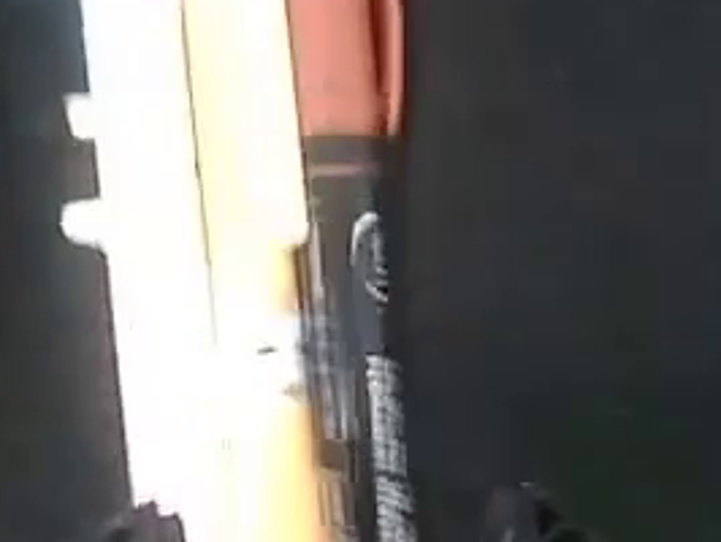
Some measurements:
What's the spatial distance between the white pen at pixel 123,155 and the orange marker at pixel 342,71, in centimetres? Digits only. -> 2.8
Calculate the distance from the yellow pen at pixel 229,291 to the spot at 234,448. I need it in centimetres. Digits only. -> 1.9
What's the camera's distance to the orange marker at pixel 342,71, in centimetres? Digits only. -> 14.8
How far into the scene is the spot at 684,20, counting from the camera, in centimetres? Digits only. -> 16.2
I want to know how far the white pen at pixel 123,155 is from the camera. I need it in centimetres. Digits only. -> 14.6
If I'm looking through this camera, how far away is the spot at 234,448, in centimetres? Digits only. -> 14.5
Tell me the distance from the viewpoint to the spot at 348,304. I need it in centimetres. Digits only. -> 14.7
